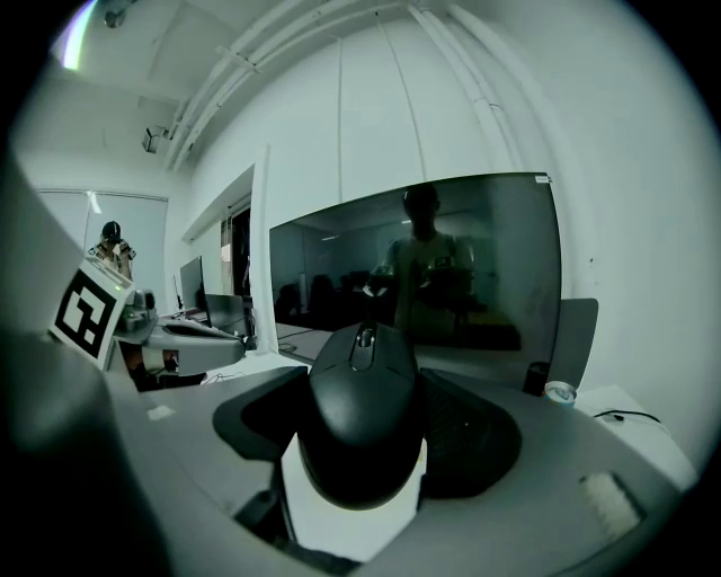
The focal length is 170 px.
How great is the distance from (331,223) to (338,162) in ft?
1.366

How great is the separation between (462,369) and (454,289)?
0.430ft

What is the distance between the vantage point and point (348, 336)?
0.115 meters

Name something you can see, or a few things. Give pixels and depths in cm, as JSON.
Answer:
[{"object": "computer mouse", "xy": [366, 424], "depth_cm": 7.4}]

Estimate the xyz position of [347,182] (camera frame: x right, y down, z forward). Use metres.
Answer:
(-0.054, -0.372, 0.552)

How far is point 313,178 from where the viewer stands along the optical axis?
613 millimetres

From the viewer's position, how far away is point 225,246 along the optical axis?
1.307 metres

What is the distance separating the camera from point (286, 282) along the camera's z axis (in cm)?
40.4

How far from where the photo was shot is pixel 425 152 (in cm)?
42.8

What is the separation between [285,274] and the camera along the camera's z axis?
0.404m

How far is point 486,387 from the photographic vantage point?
0.066 meters

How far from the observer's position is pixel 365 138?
0.505m

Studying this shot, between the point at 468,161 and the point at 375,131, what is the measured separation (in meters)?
0.342

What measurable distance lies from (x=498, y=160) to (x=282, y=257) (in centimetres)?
58.5

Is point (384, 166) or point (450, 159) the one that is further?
point (384, 166)

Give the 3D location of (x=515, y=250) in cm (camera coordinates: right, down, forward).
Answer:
(21.2, -4.9, 18.7)

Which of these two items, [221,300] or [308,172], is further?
[221,300]

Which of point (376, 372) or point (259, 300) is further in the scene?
point (259, 300)
